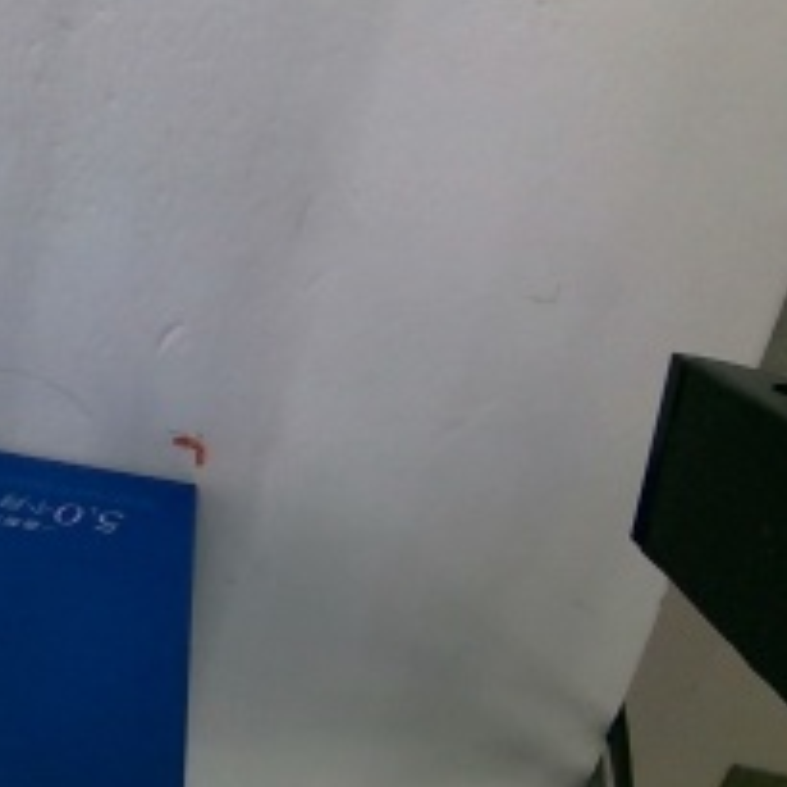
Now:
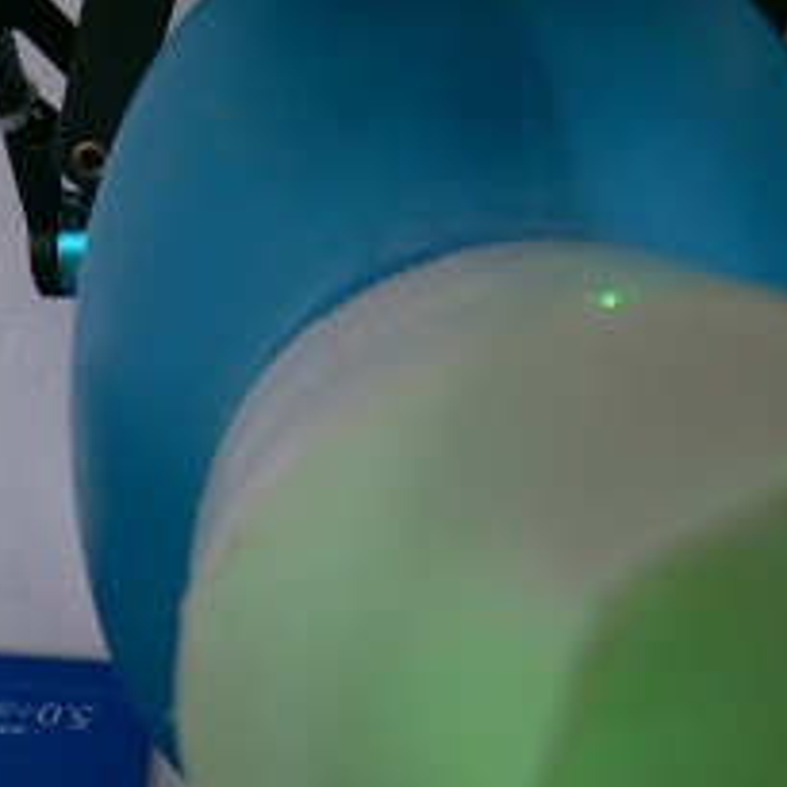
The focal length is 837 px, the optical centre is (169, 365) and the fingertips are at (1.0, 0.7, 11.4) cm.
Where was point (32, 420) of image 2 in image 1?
[87, 154]
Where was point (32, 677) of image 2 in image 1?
[47, 477]
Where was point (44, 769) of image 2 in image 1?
[63, 567]
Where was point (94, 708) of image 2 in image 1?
[122, 514]
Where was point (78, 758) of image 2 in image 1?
[105, 558]
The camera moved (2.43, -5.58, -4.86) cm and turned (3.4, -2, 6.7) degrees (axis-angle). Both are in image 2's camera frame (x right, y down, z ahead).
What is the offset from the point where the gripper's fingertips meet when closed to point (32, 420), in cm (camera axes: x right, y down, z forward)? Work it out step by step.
In image 1: (87, 154)
Lens distortion: small
Corrected for the turn = (87, 154) rotated by (-3.4, 2, -6.7) degrees = (96, 216)
Shift in y = 216 − 420 = -204 px
Pixels from centre = 216 − 365 = -149 px
Depth = (focal length × move down − pixels from centre × move ahead) ÷ shift = (837 × (-5.58) − (-149) × (-4.86)) ÷ (-204) = (-4670.46 − 724.14) ÷ (-204) = -5394.6 ÷ (-204) = 26.4 cm
Right of the camera = (x − centre x) × depth ÷ focal length = (32 − 169) × 26.4 ÷ 837 = -4.3 cm
Down from the camera = (y − centre y) × depth ÷ focal length = (420 − 365) × 26.4 ÷ 837 = 1.7 cm
Offset = (right, down, depth) − fingertips = (-4.3, 1.7, 26.4) − (1.0, 0.7, 11.4) = (-5.3, 1.0, 15.0) cm
Between the fingers? no
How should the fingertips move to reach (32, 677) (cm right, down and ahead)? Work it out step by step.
In image 1: (47, 477)
Lens distortion: small
Corrected for the turn = (47, 477) rotated by (-3.4, 2, -6.7) degrees = (92, 539)
Shift in y = 539 − 677 = -138 px
Pixels from centre = 539 − 365 = 174 px
Depth = (focal length × move down − pixels from centre × move ahead) ÷ shift = (837 × (-5.58) − 174 × (-4.86)) ÷ (-138) = (-4670.46 − (-845.64)) ÷ (-138) = -3824.82 ÷ (-138) = 27.7 cm
Right of the camera = (x − centre x) × depth ÷ focal length = (32 − 169) × 27.7 ÷ 837 = -4.5 cm
Down from the camera = (y − centre y) × depth ÷ focal length = (677 − 365) × 27.7 ÷ 837 = 10.3 cm
Offset = (right, down, depth) − fingertips = (-4.5, 10.3, 27.7) − (1.0, 0.7, 11.4) = (-5.5, 9.6, 16.3) cm
Between the fingers? no
